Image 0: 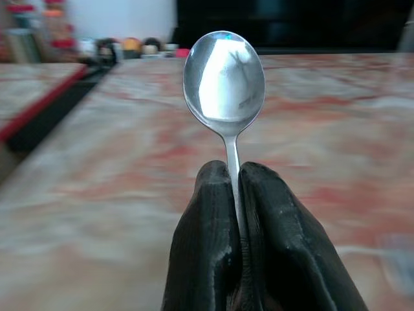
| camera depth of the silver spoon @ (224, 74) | 12.3cm |
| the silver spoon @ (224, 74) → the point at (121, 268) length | 14.1cm |
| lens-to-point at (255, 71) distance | 12.4cm |
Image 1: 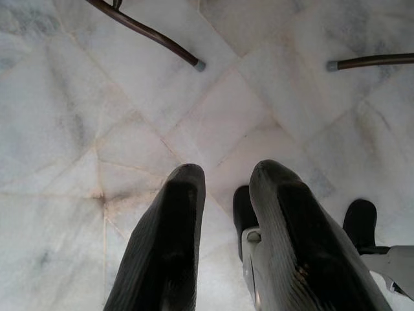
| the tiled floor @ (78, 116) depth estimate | 66.6cm |
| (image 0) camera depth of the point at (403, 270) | 16.8cm |
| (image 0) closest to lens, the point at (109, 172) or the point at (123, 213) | the point at (123, 213) |
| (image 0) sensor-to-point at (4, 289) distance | 16.4cm |
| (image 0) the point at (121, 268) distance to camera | 17.3cm |
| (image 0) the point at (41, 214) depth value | 21.6cm |
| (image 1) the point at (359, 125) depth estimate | 64.5cm |
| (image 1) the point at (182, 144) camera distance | 65.4cm |
